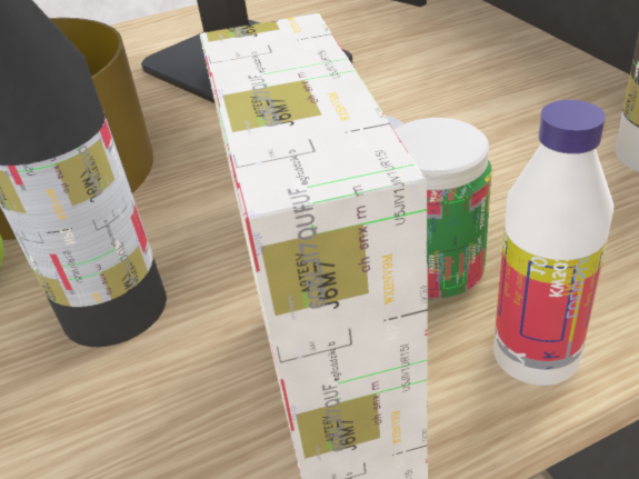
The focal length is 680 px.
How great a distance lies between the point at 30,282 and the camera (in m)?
0.540

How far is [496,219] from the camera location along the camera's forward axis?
540mm

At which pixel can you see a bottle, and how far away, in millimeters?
(553, 248), 342 millimeters

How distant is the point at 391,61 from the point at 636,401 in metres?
0.503

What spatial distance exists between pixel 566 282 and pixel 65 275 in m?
0.303

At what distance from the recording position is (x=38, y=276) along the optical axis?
17.62 inches

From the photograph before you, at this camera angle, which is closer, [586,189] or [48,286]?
[586,189]

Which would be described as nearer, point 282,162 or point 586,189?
point 282,162

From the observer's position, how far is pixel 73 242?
0.420 m

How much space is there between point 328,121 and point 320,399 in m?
0.117

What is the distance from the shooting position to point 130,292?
46.1 centimetres

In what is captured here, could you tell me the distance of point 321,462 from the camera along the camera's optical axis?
0.316 meters

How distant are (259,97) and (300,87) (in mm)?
18

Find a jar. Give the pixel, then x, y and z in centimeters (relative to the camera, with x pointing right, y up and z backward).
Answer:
(452, 200), at (8.3, 2.4, -41.7)

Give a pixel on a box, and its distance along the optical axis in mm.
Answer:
(331, 261), 242 mm

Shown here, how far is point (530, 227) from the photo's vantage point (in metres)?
0.343

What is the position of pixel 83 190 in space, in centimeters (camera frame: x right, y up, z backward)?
(-13.8, 2.9, -40.5)

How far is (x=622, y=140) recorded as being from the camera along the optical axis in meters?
0.575

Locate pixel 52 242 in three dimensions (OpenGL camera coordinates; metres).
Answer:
(-0.161, -0.002, -0.418)
